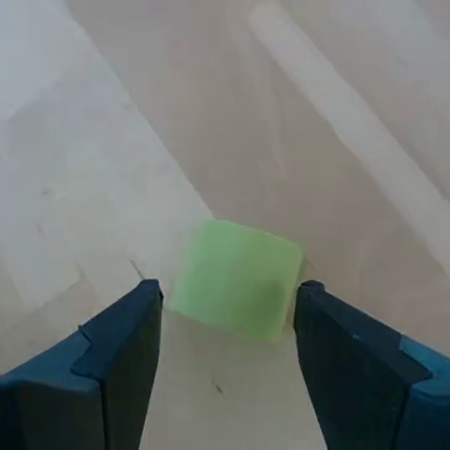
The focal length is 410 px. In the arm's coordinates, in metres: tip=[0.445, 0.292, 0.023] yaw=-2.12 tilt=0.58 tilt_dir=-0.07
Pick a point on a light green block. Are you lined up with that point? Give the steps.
Light green block: at (233, 293)
Spot straight below the gripper: (238, 298)
Offset right in the image ≈ -0.002 m
Offset up in the image ≈ 0.001 m
Image right, in the arm's axes = (cos(yaw), sin(yaw)) = (cos(-2.12), sin(-2.12)) = (-0.522, -0.853)
Image up, in the arm's axes = (-sin(yaw), cos(yaw)) = (0.853, -0.522)
Move = offset right × image right + offset up × image up = -0.002 × (-0.522, -0.853) + 0.001 × (0.853, -0.522) = (0.002, 0.001) m
New position = tip + move = (0.445, 0.292) + (0.002, 0.001) = (0.447, 0.293) m
Distance to move = √(0.002² + 0.001²) = 0.002 m
Lined up (within 0.02 m)? 0.002 < 0.02, so yes
